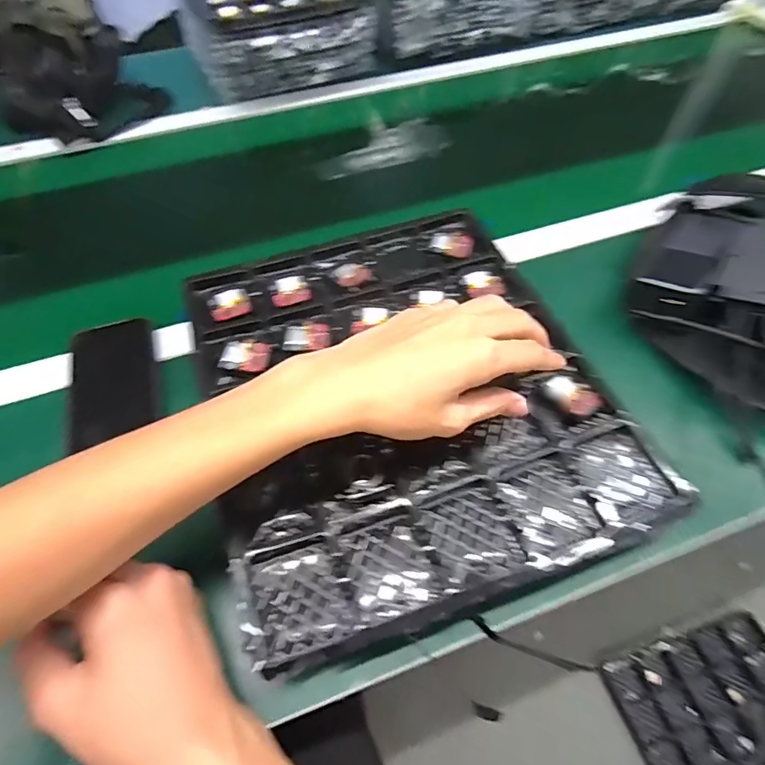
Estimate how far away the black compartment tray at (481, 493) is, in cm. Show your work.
Endpoints: (240, 608), (696, 490)
Physical span ≈ 39.0 cm
Span in pixels = √((696 − 240)² + (608 − 490)²) = 471 px
Focal length ≈ 450 px
Distance = focal length × physical span ÷ span in pixels = 450 × 39.0 ÷ 471 = 37.3 cm
